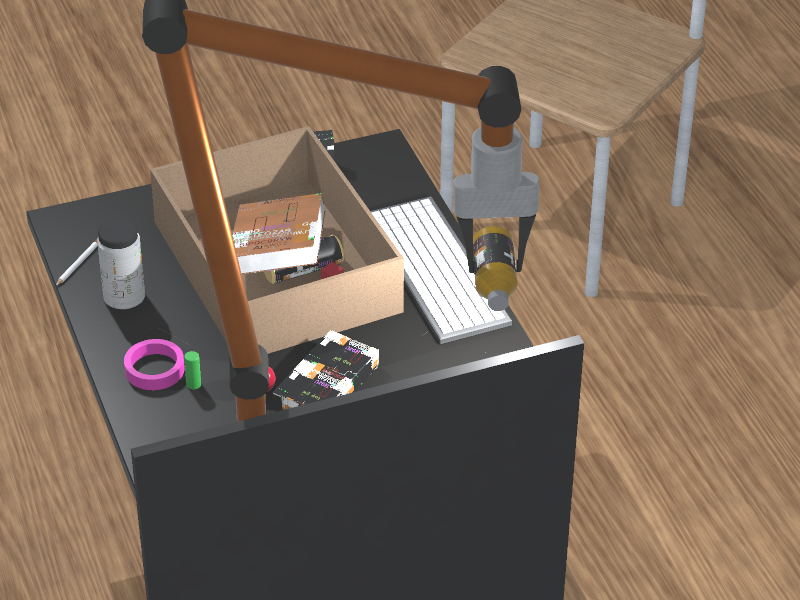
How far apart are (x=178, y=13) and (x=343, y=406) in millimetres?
746

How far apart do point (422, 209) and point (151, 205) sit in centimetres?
48.6

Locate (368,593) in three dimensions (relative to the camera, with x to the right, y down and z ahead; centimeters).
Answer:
(-5.2, 48.9, 369.9)

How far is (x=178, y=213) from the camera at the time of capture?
3.769m

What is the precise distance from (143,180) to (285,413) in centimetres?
184.2

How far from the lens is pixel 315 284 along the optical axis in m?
3.633

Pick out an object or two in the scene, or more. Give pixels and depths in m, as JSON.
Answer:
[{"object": "pen", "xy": [77, 262], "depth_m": 3.842}, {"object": "keyboard", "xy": [438, 271], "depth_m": 3.817}]

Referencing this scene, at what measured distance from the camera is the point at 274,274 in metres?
3.778

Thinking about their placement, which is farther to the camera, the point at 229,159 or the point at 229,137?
the point at 229,137

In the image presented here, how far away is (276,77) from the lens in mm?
5419

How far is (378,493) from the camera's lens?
139.75 inches

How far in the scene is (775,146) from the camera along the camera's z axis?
17.129ft

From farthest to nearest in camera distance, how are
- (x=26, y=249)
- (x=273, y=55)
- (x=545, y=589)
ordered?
(x=26, y=249)
(x=545, y=589)
(x=273, y=55)

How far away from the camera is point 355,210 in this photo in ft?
12.543

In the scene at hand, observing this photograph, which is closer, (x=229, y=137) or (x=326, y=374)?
(x=326, y=374)

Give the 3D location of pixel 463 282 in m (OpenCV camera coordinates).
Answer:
(0.108, -0.030, 3.796)

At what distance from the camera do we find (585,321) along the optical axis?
4756mm

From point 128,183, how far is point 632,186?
1158mm
